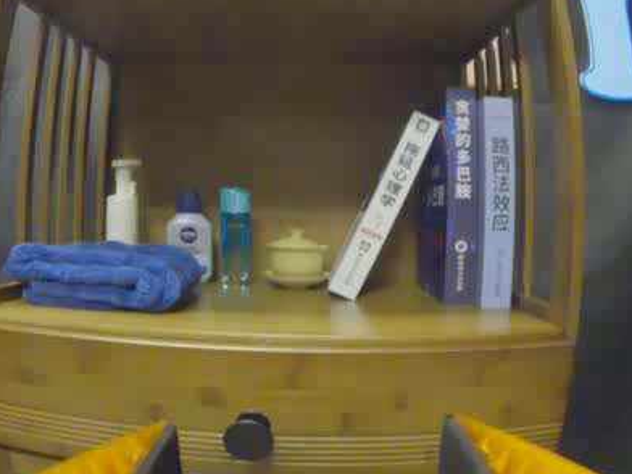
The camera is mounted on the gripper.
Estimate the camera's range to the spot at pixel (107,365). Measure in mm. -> 403 millimetres
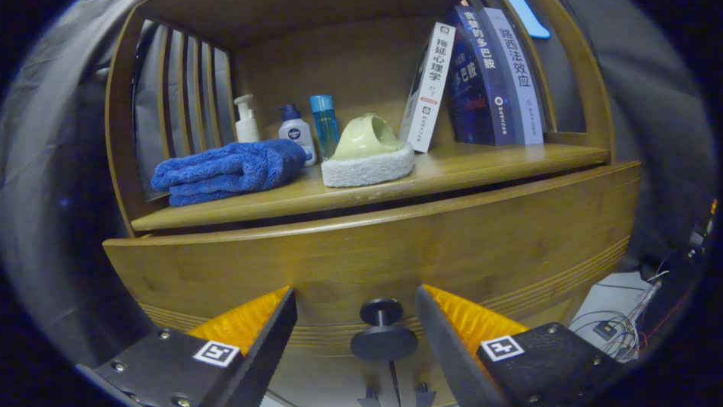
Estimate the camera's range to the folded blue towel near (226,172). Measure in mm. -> 233 millimetres
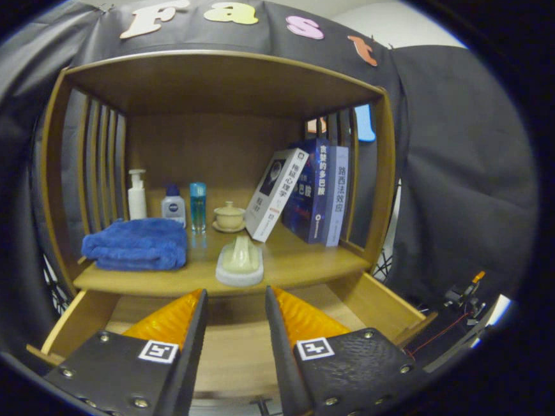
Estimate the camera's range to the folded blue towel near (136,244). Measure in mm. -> 271 millimetres
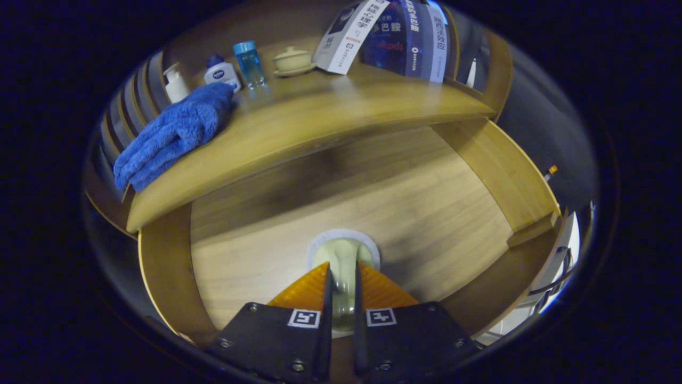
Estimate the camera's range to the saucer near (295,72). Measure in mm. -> 229 millimetres
